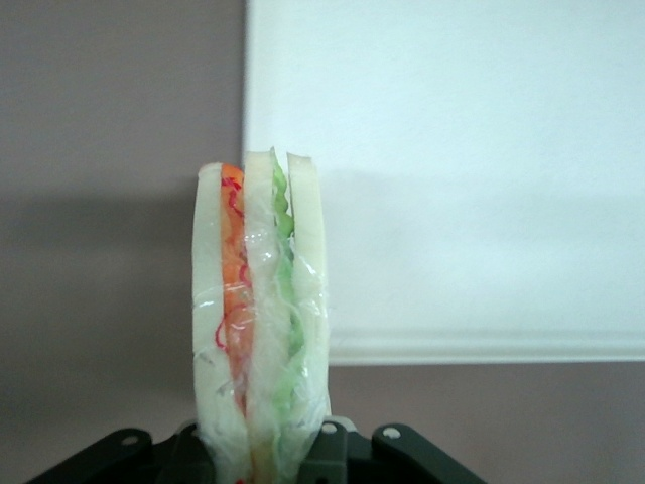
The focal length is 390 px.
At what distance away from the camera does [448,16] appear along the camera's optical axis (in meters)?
0.224

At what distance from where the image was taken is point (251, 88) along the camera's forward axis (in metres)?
0.215

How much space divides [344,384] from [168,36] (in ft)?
0.750

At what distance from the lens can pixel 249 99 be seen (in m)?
0.216

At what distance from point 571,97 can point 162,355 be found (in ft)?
0.985

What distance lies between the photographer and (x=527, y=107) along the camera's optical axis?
0.790ft

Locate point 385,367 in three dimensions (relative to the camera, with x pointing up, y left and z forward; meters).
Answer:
(-0.080, -0.040, 0.260)

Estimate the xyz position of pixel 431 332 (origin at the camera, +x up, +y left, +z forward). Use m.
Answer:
(-0.056, -0.071, 0.260)

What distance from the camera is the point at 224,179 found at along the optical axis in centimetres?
12.7

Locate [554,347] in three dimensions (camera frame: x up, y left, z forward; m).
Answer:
(-0.071, -0.163, 0.276)

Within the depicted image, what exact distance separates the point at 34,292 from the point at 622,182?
372 mm

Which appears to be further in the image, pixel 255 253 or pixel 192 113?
pixel 192 113

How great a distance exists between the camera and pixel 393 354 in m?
0.258

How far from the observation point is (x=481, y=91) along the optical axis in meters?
0.235

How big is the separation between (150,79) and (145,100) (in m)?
0.011

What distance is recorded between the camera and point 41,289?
22.0cm

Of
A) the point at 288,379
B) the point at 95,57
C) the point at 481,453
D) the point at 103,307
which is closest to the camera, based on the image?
the point at 288,379

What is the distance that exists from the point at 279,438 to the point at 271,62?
0.623 ft

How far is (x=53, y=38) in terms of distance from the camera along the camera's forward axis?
197 mm

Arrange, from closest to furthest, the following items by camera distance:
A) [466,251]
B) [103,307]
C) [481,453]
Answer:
[103,307] → [466,251] → [481,453]

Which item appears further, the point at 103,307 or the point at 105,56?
the point at 103,307

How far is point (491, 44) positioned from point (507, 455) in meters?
0.282

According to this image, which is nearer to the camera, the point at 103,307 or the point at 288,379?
the point at 288,379
